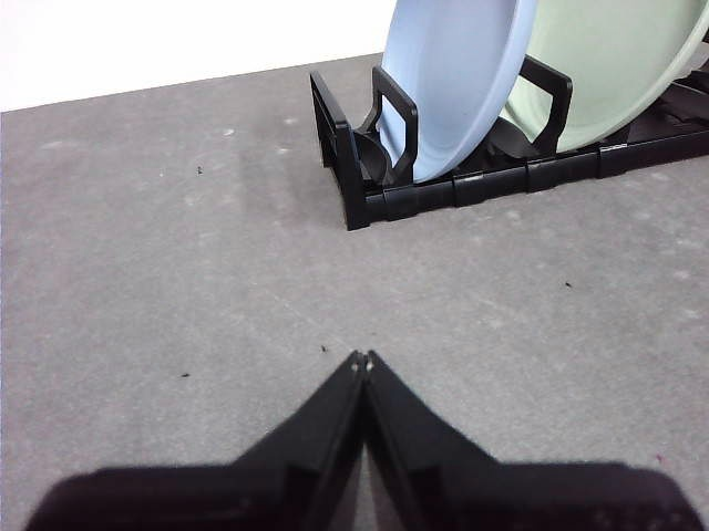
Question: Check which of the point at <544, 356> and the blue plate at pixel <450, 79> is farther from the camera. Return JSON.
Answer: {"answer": "blue plate at pixel <450, 79>"}

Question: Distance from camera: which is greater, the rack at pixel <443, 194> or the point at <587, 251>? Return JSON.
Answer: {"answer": "rack at pixel <443, 194>"}

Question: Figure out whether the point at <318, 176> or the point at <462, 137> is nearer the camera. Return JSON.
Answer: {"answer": "point at <462, 137>"}

